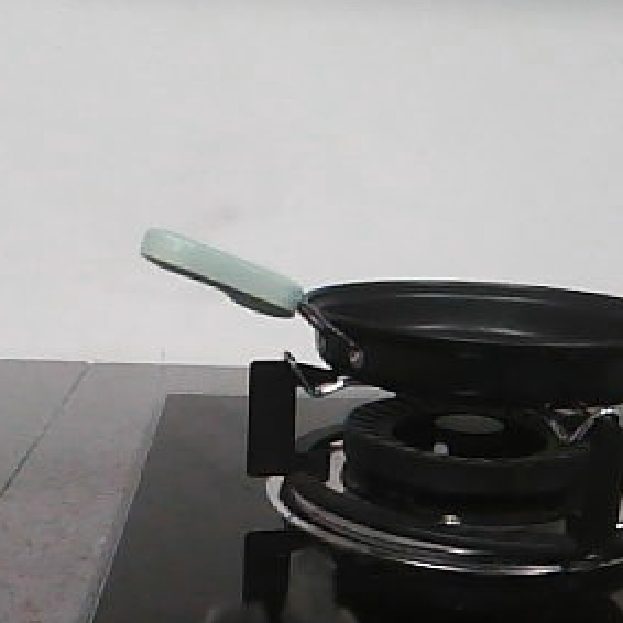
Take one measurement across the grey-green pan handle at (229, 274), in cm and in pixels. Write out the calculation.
Real size ~ 6.2 cm
Edge pixels: (145, 235), (299, 307)
Apparent size = sqrt((299 - 145)**2 + (307 - 235)**2) = 170 px
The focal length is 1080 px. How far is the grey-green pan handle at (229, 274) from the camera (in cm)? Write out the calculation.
Depth = focal length * real size / apparent size = 1080 * 6.2 / 170 = 39.4 cm
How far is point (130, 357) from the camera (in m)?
0.749
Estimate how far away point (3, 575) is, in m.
0.406
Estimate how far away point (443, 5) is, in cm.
68.1
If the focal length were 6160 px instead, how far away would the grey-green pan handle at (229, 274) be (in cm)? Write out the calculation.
Depth = focal length * real size / apparent size = 6160 * 6.2 / 170 = 224.7 cm
